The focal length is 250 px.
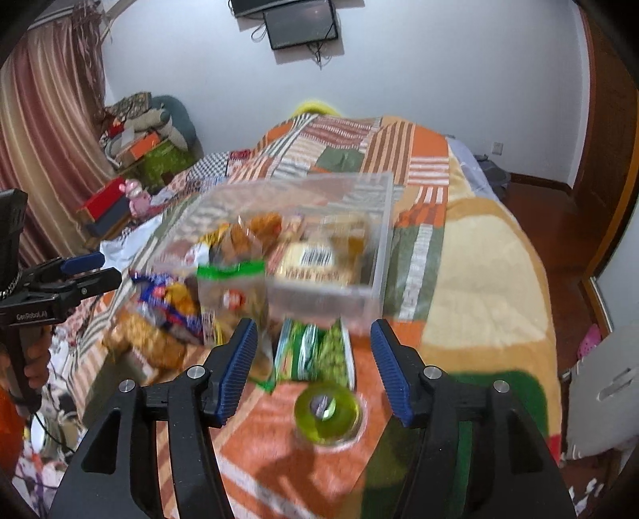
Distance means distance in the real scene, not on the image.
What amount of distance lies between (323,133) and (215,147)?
1.334 meters

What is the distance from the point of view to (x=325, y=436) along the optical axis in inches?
5.32

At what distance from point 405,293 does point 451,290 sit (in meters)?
0.048

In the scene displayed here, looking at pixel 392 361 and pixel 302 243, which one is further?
pixel 302 243

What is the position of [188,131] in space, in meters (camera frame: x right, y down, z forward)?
(-0.876, -0.946, 1.397)

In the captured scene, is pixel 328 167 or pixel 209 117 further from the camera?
pixel 209 117

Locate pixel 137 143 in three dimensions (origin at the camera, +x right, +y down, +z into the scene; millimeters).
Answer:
(-1131, -789, 1159)

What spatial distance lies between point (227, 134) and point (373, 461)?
187.3 cm

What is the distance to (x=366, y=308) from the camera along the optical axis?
0.553ft

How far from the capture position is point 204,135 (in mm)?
1531

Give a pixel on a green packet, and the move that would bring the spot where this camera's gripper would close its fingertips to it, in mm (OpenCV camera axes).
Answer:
[315,351], offset (1, 30, 53)

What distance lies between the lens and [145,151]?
3.980ft

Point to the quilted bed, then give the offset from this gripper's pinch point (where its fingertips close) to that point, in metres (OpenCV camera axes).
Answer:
(471,248), offset (0.172, -0.055, 0.099)

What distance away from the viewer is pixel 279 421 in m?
0.162

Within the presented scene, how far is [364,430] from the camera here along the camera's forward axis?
14.7cm

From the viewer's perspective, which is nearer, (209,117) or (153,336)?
(153,336)

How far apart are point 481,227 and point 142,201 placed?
124.5 cm

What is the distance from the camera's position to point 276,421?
0.163 metres

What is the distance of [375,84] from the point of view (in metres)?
1.143
